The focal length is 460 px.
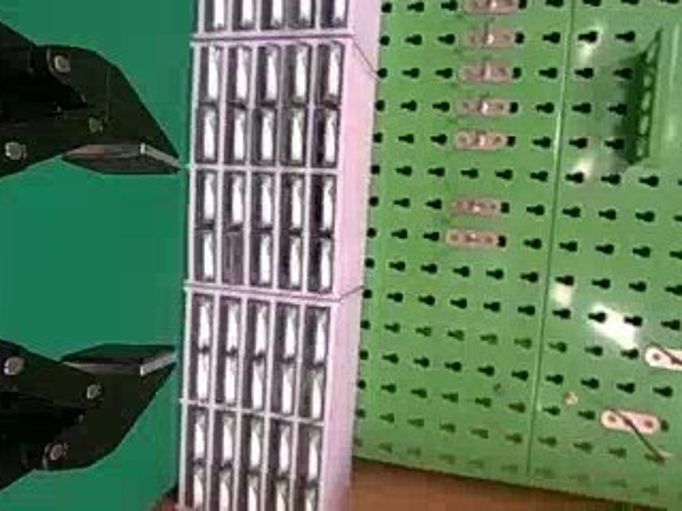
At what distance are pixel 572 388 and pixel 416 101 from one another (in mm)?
494

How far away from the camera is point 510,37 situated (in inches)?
25.89

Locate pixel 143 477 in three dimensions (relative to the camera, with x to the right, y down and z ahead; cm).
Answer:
(-25.5, 29.0, 60.9)

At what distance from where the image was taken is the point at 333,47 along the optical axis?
0.57 meters

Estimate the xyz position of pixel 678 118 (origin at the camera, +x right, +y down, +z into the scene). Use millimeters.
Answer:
(465, -190, 601)

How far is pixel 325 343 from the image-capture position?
60.1 centimetres

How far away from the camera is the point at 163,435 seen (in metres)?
0.64

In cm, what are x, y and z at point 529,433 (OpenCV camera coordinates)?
(28.9, 27.3, 68.3)

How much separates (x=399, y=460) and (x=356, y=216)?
40.6cm

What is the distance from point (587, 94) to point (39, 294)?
71.1 cm

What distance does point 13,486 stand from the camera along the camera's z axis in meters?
0.43

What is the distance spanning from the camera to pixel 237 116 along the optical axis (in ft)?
2.01

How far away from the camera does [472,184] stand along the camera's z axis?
0.69m

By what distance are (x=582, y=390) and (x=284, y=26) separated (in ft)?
2.16

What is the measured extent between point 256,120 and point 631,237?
54.4 cm

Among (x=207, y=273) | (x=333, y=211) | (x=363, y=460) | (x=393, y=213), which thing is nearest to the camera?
(x=333, y=211)

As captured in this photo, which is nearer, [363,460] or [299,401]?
[299,401]

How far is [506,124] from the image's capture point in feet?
2.19

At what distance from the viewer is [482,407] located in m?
0.70

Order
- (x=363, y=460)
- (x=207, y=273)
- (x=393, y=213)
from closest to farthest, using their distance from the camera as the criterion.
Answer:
(x=207, y=273) → (x=393, y=213) → (x=363, y=460)

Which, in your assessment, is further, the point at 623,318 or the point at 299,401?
the point at 623,318

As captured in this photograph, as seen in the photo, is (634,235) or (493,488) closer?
(634,235)

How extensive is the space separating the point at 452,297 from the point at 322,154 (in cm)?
29.7
